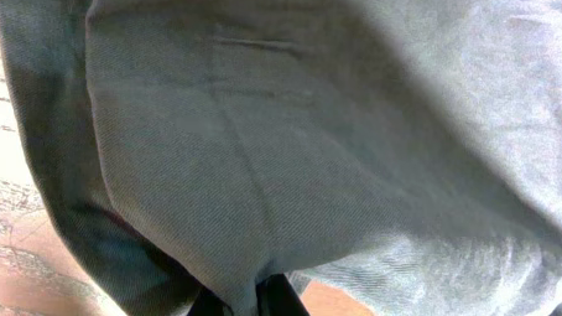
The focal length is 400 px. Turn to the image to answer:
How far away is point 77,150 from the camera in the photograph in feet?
0.43

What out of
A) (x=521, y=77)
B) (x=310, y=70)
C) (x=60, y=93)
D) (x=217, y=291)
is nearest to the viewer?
(x=217, y=291)

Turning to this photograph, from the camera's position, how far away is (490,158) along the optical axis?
187mm

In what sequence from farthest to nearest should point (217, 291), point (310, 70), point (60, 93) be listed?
1. point (310, 70)
2. point (60, 93)
3. point (217, 291)

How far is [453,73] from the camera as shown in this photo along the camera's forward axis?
0.16m

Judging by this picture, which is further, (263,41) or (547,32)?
(547,32)

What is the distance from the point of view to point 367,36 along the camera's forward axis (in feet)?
0.47

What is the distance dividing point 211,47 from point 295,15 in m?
0.03

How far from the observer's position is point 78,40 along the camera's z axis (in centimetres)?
11.9

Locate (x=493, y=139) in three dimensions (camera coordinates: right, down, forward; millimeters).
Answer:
(92, -8, 182)

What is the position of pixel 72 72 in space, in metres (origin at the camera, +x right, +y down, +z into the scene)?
(-0.067, -0.027, 0.122)

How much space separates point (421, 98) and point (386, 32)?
0.03m

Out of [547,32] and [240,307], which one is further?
[547,32]

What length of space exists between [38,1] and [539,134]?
205 mm

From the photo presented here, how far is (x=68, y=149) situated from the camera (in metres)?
0.13

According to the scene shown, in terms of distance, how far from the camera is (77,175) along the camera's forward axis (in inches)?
5.27

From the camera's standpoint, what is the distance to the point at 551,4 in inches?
6.21

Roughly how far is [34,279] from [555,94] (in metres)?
0.23

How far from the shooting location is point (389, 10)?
141mm

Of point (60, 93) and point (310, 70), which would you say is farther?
point (310, 70)

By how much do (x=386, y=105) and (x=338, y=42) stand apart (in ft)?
0.11

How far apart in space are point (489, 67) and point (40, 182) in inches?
6.84

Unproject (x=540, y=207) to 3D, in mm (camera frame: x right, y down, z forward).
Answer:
(127, 24, 209)
